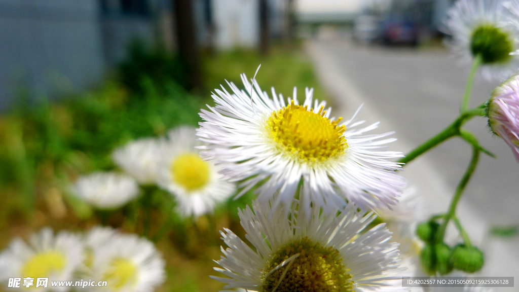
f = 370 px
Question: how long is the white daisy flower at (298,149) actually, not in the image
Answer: Approx. 21mm

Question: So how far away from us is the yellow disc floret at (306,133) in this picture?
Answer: Approx. 37mm

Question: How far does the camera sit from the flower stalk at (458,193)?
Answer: Approx. 42mm

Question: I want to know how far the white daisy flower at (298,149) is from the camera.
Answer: Approx. 37mm

